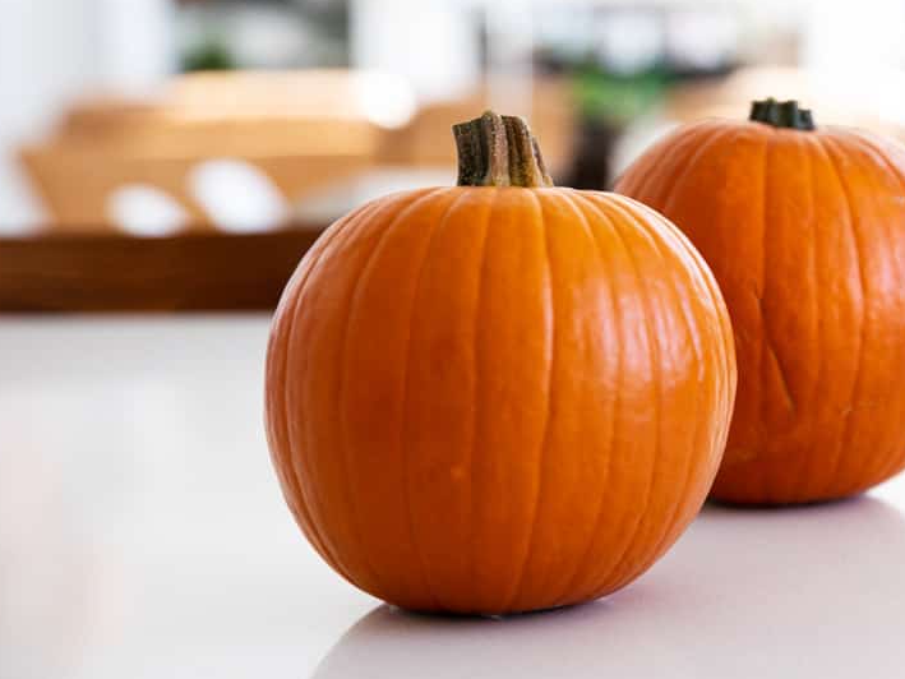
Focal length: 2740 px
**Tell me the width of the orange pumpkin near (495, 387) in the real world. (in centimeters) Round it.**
Roughly 18 centimeters.

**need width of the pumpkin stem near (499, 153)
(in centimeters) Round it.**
The pumpkin stem near (499, 153): about 3 centimeters.

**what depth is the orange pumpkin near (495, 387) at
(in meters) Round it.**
I'd say 0.99 meters.

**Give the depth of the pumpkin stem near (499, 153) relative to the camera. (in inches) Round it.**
41 inches, roughly.

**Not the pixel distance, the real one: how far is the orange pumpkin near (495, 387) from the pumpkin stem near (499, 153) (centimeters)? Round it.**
Best guess: 10 centimeters.

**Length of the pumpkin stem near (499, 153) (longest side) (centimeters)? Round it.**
I make the pumpkin stem near (499, 153) about 4 centimeters.

